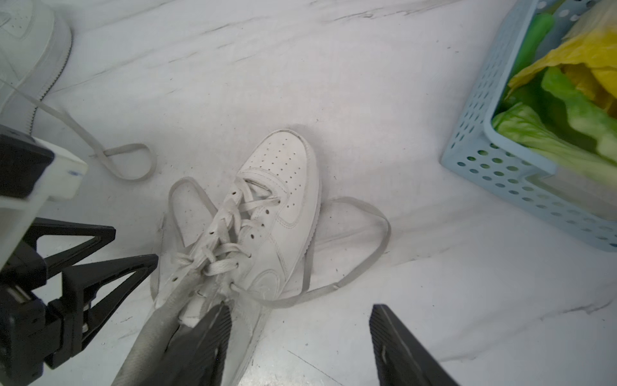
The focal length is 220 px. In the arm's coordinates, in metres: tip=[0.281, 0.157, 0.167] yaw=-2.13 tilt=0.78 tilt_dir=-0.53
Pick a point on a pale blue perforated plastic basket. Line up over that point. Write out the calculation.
Pale blue perforated plastic basket: at (483, 156)
Where the gripper would land: (305, 288)
Gap right in the picture ≈ 0.182 m
Gap up in the picture ≈ 0.121 m
Picture right, in the arm's axes = (cos(yaw), sin(yaw)) = (cos(-2.13), sin(-2.13)) = (-0.531, -0.848)
Picture up, in the arm's axes = (-sin(yaw), cos(yaw)) = (0.848, -0.531)
Move = gap right × picture right + gap up × picture up = 0.182 × (-0.531, -0.848) + 0.121 × (0.848, -0.531) = (0.006, -0.219) m
Target = tip + move = (0.281, 0.157) + (0.006, -0.219) = (0.287, -0.062) m
Distance to move = √(0.006² + (-0.219)²) = 0.219 m
Lined up already (within 0.02 m)? 0.219 ≥ 0.02, so no
